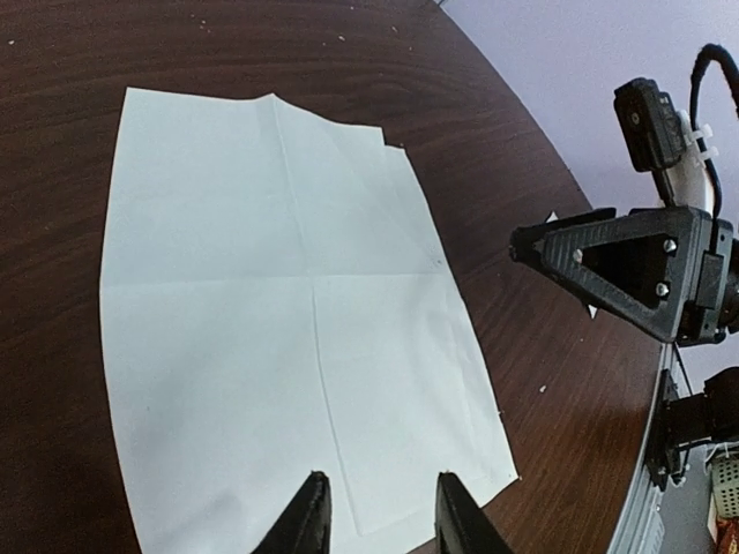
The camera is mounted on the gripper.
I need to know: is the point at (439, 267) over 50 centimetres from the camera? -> no
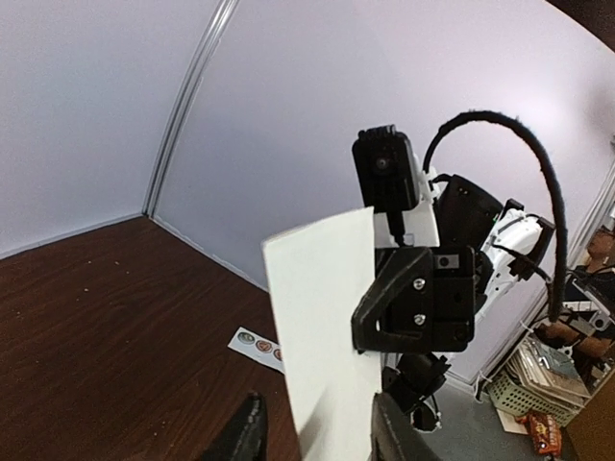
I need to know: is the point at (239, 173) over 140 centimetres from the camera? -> no
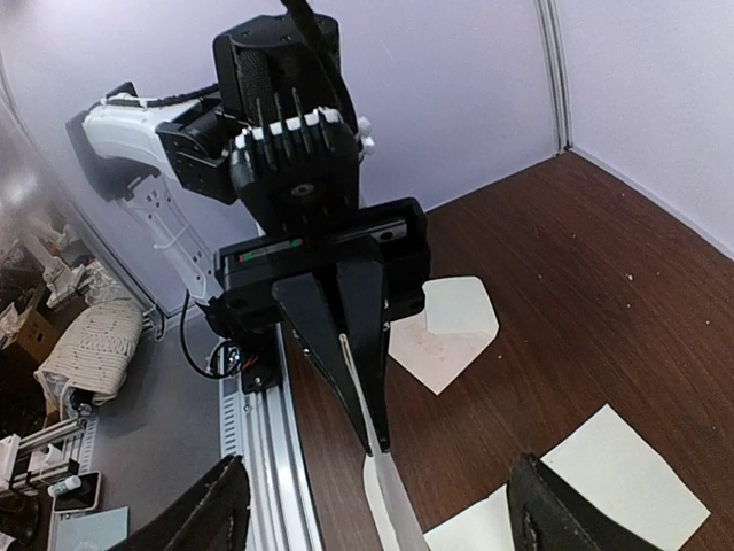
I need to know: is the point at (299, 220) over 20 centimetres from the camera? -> no
